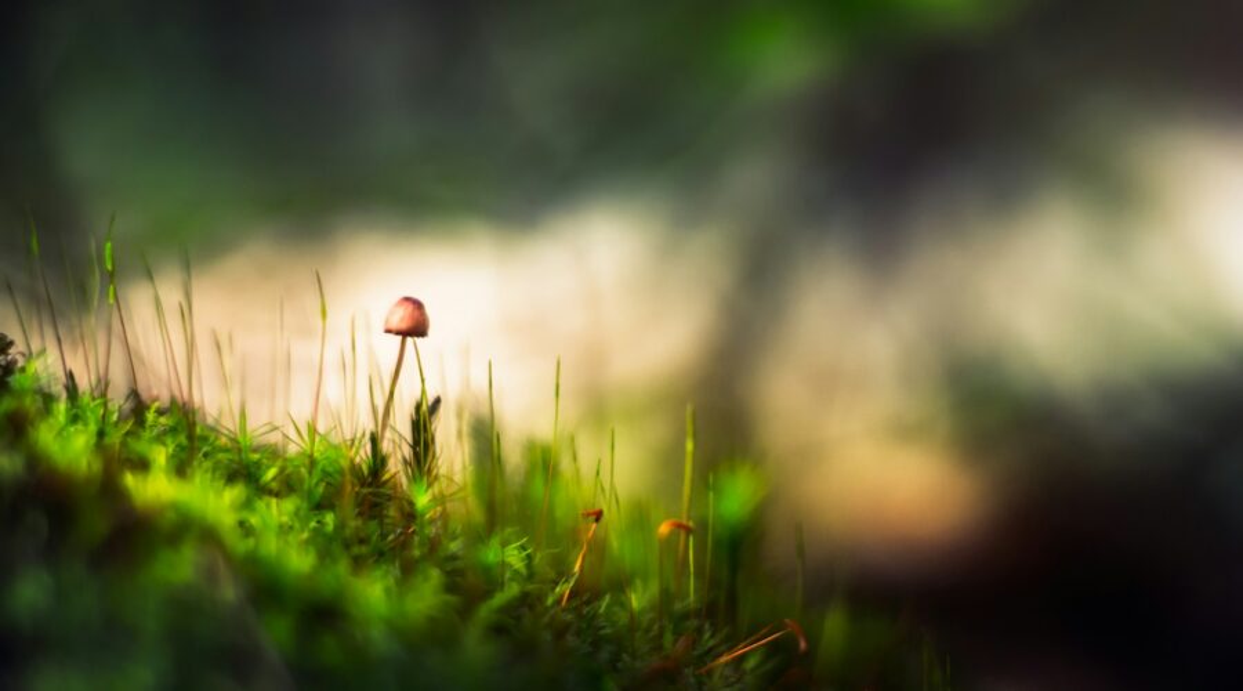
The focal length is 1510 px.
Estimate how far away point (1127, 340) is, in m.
0.34
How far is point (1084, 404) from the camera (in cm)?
34.3
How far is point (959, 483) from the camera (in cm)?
35.1
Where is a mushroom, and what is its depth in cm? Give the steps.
Position in the image: (405, 328)
Edges: (381, 445), (412, 297)
Size in pixels = sqrt((412 - 381)**2 + (445 - 297)**2) = 151 px
Actual size ~ 3.1 cm
Depth = focal length * actual size / size in pixels = 1510 * 3.1 / 151 = 31.0 cm
